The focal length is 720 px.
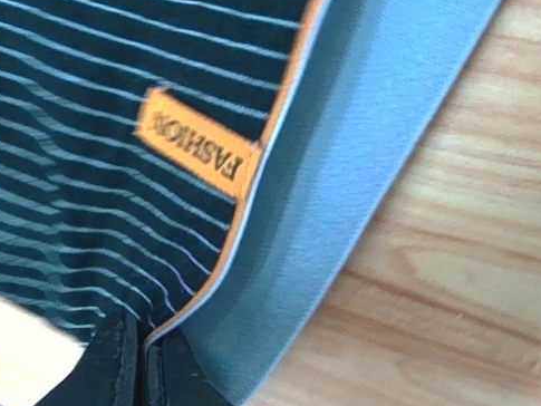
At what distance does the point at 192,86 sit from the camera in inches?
5.28

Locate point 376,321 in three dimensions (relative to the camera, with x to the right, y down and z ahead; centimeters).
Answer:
(2.0, 2.3, 14.0)

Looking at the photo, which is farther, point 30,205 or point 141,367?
point 30,205

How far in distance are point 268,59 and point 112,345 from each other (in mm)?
57

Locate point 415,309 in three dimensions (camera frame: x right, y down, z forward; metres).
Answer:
(0.026, 0.020, 0.137)

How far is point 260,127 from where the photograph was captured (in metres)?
0.13

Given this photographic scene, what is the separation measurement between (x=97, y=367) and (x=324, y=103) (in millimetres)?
59

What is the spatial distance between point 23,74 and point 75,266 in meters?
0.04

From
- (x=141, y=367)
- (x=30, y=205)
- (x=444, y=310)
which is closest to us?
(x=141, y=367)

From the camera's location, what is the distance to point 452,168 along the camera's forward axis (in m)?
0.13

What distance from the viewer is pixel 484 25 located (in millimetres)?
120

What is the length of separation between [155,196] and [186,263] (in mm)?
15

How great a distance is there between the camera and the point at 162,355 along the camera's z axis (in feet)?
0.39

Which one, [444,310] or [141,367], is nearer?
[141,367]

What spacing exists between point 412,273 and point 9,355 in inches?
4.18

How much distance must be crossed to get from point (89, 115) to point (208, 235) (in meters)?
0.03

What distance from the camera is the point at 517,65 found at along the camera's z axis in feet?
0.40

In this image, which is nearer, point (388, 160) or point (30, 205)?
point (388, 160)

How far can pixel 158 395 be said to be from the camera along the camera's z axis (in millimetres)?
99

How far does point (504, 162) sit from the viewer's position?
4.94 inches

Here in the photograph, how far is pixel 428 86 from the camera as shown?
0.407ft

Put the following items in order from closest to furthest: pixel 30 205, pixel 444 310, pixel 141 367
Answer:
1. pixel 141 367
2. pixel 444 310
3. pixel 30 205

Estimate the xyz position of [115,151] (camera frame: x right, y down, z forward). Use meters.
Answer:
(-0.031, -0.010, 0.144)
